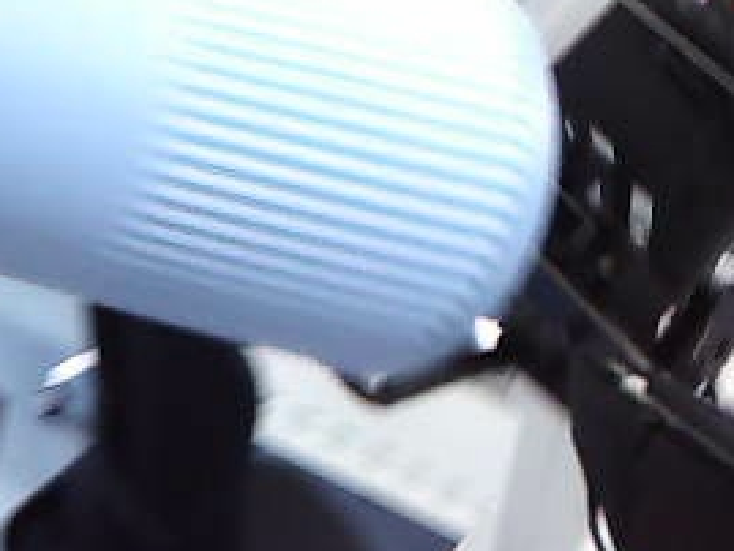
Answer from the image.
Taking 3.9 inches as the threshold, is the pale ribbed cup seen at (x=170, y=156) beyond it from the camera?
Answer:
Yes
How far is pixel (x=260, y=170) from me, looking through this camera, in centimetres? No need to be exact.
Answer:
Roughly 21 centimetres from the viewpoint.
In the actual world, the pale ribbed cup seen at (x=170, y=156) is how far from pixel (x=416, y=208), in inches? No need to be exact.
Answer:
I'd say 2 inches.
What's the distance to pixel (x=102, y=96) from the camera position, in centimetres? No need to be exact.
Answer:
It's roughly 20 centimetres from the lens.
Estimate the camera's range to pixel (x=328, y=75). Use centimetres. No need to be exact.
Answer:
I'd estimate 21 centimetres.
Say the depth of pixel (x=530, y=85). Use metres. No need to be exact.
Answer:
0.23 metres.
